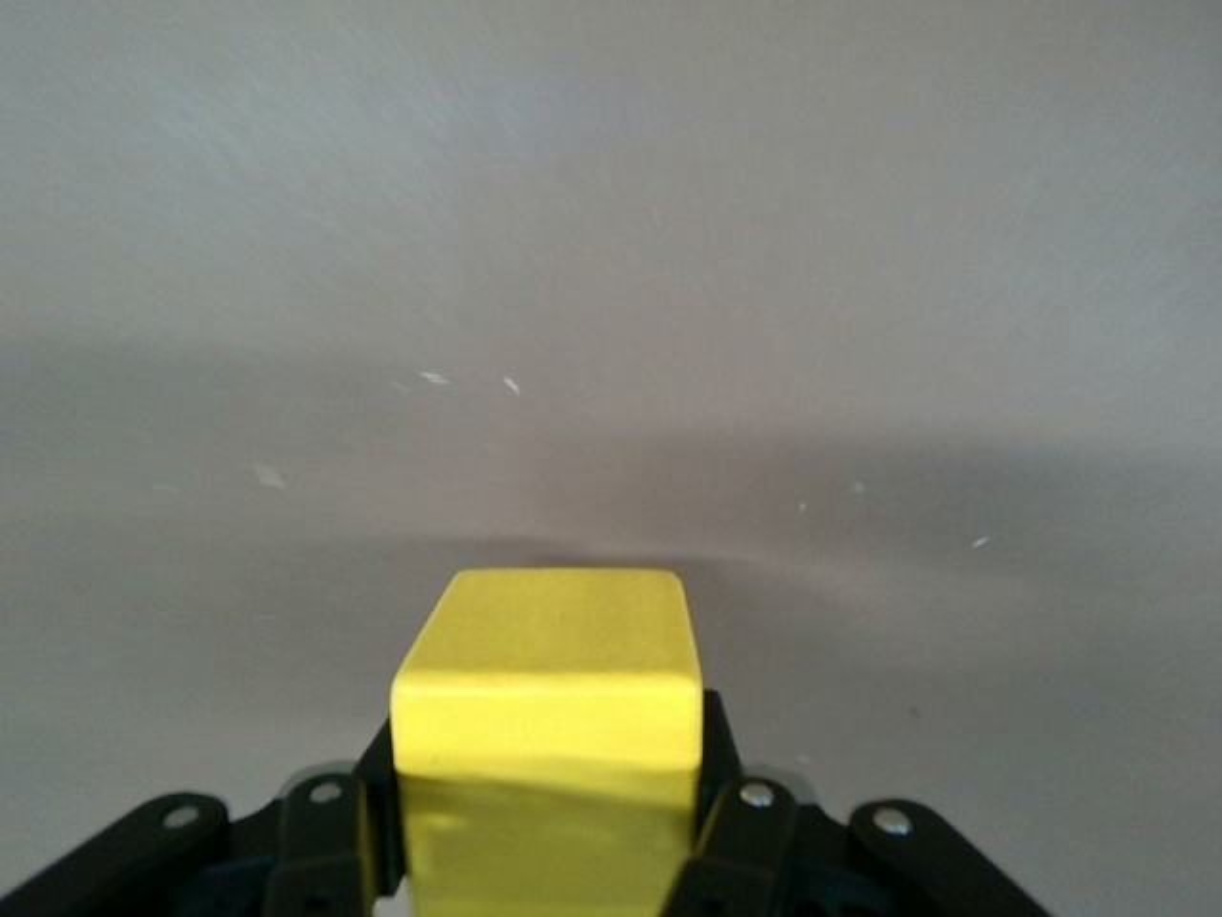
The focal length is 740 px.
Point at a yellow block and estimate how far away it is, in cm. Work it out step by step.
Position in the image: (545, 692)
Edge pixels: (394, 743), (699, 743)
Apparent size = 699 - 394 = 305 px
Real size: about 5.0 cm
Depth = focal length * real size / apparent size = 740 * 5.0 / 305 = 12.1 cm
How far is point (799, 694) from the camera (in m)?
0.213
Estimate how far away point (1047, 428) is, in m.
0.193
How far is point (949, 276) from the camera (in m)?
0.185
